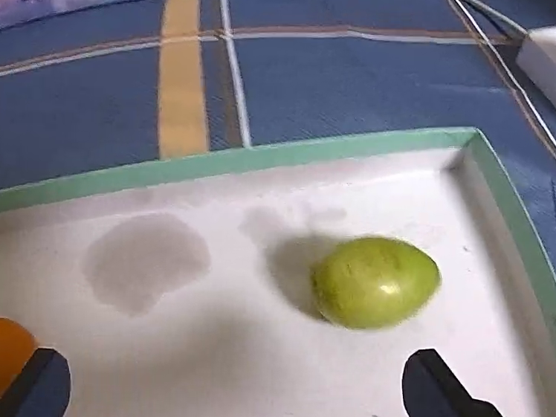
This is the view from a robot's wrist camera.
Operator: To shove the green mango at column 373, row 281 toward the middle of the image, which side of it do you press on, left or right?
Options: right | left
Robot: right
Operator: Would swinging the camera left bring the green mango closer to the middle of the image?
Options: yes | no
Robot: no
